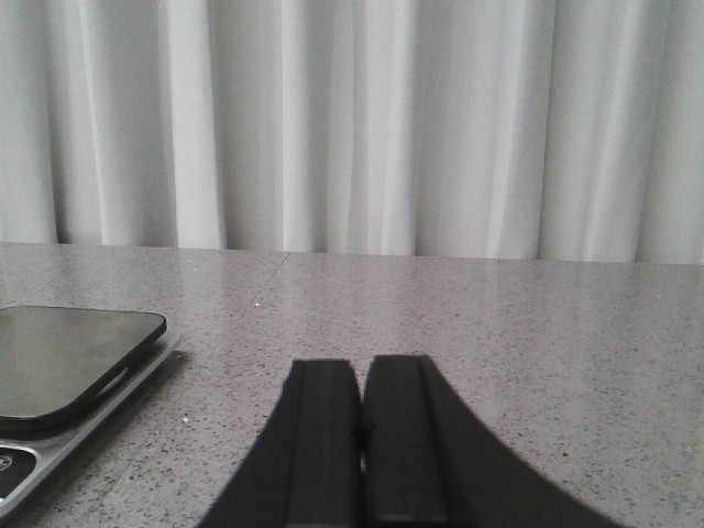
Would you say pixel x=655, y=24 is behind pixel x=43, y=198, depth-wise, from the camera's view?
no
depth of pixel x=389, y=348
~44.8 centimetres
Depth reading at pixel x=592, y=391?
~38.6 centimetres
